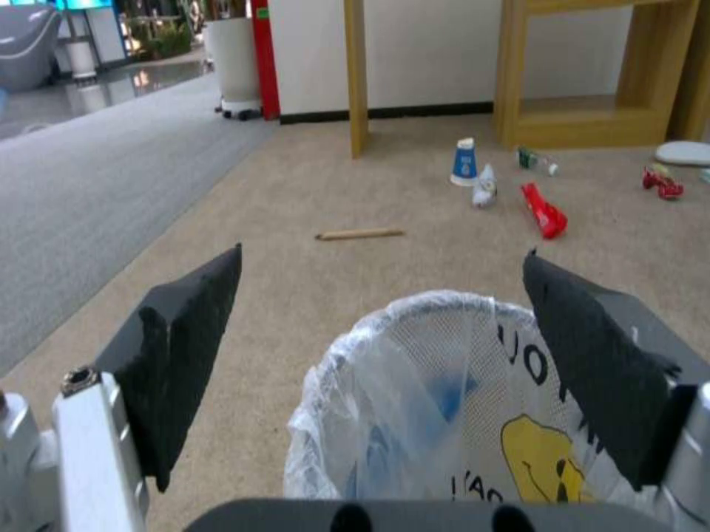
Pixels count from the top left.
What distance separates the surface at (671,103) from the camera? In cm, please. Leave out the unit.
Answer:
138.4
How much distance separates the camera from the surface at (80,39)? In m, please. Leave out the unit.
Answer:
5.719
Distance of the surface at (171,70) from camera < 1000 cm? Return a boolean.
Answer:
True
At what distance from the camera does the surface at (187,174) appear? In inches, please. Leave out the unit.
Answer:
67.0
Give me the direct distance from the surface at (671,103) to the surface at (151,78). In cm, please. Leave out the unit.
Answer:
568.4
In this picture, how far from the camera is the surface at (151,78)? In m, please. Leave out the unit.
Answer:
5.024
